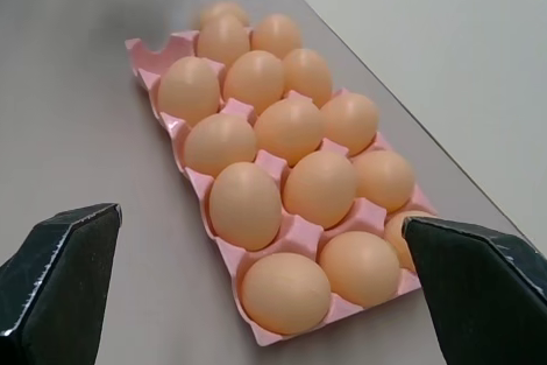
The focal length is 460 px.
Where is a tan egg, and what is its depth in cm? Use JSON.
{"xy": [290, 127], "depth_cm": 27.4}
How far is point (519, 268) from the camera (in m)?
0.07
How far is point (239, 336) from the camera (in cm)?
23.4
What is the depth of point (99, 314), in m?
0.09
